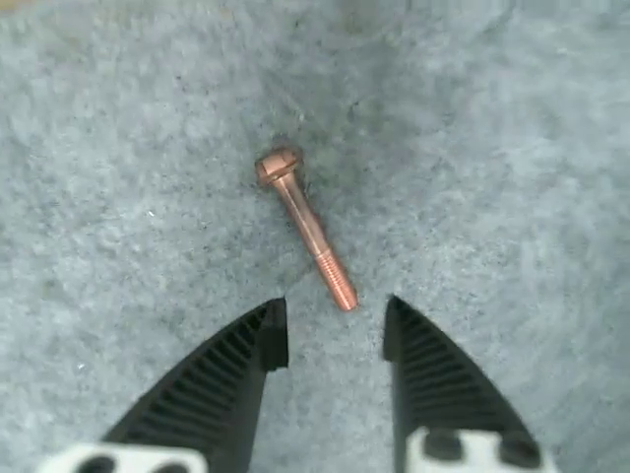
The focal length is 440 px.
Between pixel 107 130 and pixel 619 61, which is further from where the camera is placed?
pixel 619 61

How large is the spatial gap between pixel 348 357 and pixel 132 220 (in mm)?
112

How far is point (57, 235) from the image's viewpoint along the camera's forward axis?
180 millimetres

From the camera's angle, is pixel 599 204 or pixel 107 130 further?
pixel 599 204

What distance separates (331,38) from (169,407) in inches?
6.10

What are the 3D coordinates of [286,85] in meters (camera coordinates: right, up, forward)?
(-0.011, 0.063, 0.185)

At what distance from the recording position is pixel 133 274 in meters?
0.19

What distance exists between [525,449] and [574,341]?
6.77 inches

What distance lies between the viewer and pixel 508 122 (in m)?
0.20

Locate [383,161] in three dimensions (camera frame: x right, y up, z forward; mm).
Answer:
(31, 33, 194)

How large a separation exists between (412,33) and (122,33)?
4.65 inches

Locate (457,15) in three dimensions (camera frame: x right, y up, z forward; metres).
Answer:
(0.061, 0.095, 0.191)

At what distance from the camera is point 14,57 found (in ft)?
0.56

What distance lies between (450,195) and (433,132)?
29 mm

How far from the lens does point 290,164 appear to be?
17.5 centimetres

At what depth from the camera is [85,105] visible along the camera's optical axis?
0.18m

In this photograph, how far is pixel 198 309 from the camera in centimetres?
19.2

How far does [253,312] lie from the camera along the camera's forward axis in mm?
124

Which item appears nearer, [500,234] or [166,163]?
[166,163]

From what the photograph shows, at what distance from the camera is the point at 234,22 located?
0.18 meters

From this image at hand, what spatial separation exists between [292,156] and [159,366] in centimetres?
10.7
